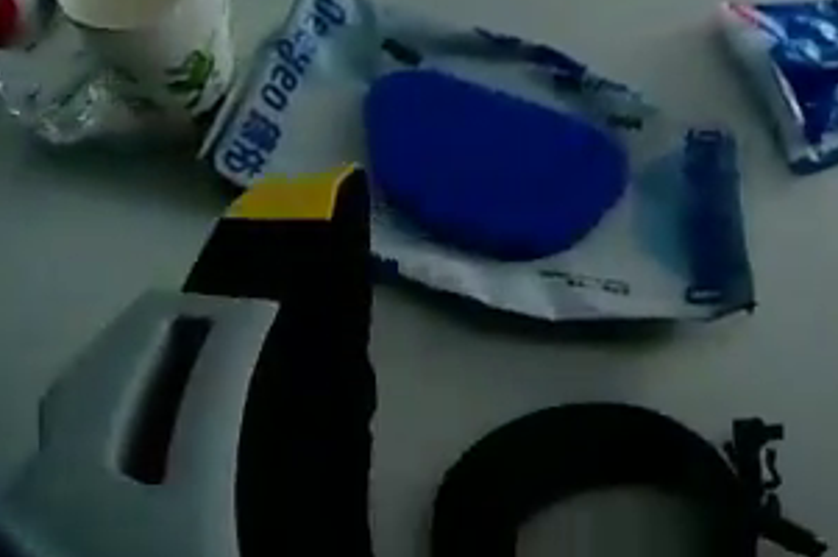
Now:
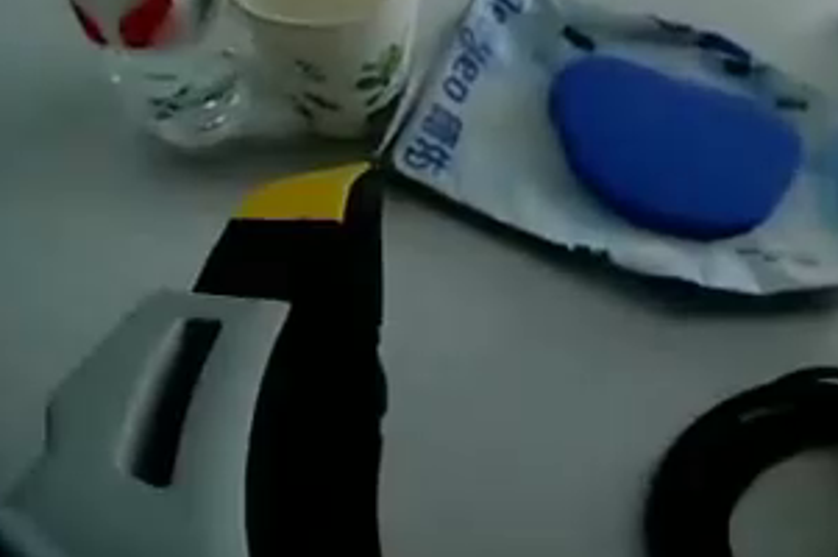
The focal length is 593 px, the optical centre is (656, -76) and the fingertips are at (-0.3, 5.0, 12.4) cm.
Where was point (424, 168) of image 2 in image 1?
[241, 171]
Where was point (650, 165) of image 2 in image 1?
[457, 180]
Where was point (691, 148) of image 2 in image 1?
[501, 165]
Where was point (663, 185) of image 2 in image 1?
[469, 200]
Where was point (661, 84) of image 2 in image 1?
[478, 98]
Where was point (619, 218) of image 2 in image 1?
[421, 231]
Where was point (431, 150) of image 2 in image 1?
[249, 155]
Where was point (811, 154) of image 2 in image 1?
[638, 175]
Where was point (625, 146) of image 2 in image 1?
[432, 159]
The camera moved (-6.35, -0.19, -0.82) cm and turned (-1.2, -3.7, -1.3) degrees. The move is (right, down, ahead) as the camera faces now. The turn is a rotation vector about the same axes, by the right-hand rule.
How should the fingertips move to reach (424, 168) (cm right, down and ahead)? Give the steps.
In image 1: (241, 171)
Lens distortion: too large to triangulate
Depth by eye ≈ 18.4 cm
Right of the camera ≈ -8.1 cm
Down from the camera ≈ 8.6 cm
Offset = (right, down, depth) - fingertips = (-8.1, 8.6, 18.4) - (-0.3, 5.0, 12.4) = (-7.8, 3.6, 6.0) cm
Is that point where the fingertips would close? no
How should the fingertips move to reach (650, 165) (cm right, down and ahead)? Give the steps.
In image 1: (457, 180)
Lens distortion: too large to triangulate
Depth by eye ≈ 21.4 cm
Right of the camera ≈ -0.2 cm
Down from the camera ≈ 9.2 cm
Offset = (right, down, depth) - fingertips = (-0.2, 9.2, 21.4) - (-0.3, 5.0, 12.4) = (0.1, 4.2, 9.0) cm
Is that point where the fingertips would close? no
